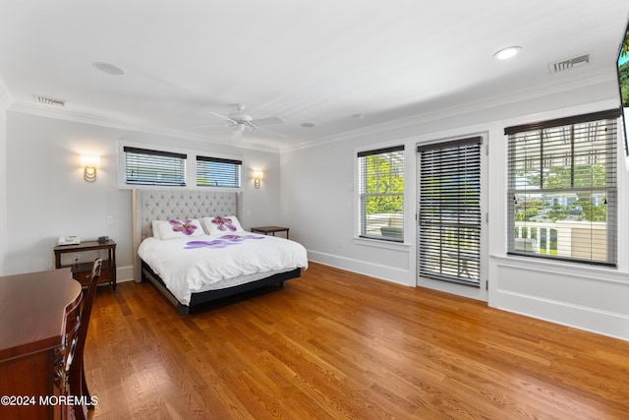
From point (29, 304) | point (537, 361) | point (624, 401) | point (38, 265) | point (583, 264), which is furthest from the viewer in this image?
point (38, 265)

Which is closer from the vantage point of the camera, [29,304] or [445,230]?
[29,304]

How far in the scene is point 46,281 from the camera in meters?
1.55

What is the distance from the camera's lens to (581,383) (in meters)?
1.95

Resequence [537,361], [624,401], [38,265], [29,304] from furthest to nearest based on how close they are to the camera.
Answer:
[38,265] > [537,361] > [624,401] > [29,304]

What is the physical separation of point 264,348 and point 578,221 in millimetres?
3408

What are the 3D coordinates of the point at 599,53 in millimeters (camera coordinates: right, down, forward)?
(2425, -1332, 2307)

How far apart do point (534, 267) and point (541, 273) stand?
0.09 m

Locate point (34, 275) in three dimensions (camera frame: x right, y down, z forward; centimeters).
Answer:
(-173, 41, 167)

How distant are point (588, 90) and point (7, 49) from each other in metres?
5.32

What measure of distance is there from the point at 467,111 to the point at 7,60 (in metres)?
4.87

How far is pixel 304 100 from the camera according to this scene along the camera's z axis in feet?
11.2

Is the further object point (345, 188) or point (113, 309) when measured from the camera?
point (345, 188)

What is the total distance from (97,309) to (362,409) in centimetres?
325

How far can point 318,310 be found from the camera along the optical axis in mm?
3223

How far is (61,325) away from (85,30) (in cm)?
216

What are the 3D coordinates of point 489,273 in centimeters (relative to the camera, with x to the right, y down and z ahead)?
(218, 79, 336)

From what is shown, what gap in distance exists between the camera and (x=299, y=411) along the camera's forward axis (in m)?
1.69

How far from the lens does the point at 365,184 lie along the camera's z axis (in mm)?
4816

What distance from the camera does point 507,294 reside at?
10.5ft

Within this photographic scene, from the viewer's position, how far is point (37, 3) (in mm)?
1740

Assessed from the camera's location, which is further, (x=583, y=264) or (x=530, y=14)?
(x=583, y=264)

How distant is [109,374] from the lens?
2.03 m
